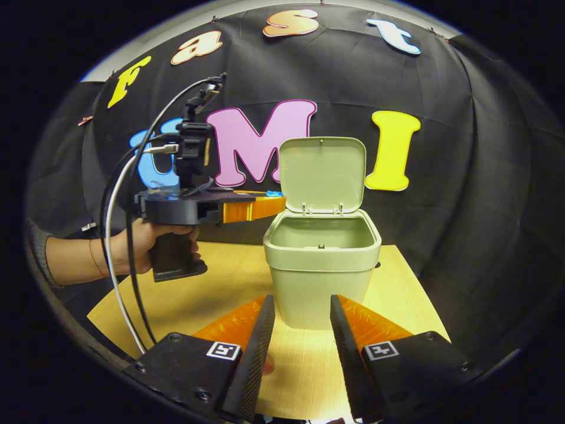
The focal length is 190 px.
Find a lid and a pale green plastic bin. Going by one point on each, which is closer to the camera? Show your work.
Lid: pixel (321, 161), depth ≈ 39.0 cm
Pale green plastic bin: pixel (321, 239), depth ≈ 50.6 cm
Depths: 39.0 < 50.6
Closer: lid
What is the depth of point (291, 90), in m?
0.429
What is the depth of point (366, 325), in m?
0.095
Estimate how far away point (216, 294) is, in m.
0.512
